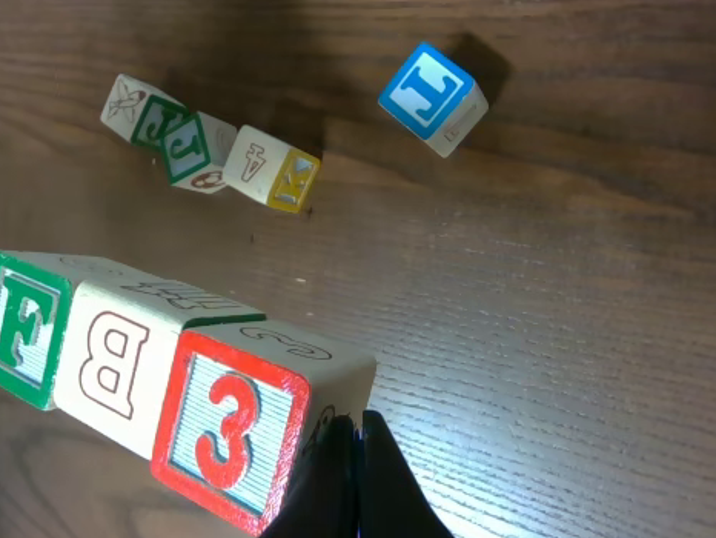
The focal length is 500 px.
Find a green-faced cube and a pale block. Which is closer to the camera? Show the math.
Green-faced cube: pixel (197, 143), depth ≈ 24.9 cm
Pale block: pixel (268, 377), depth ≈ 8.4 cm
Compare the depths: 8.4 < 24.9
Closer: pale block
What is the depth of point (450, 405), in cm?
22.0
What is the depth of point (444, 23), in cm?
22.5
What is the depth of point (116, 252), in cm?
31.6
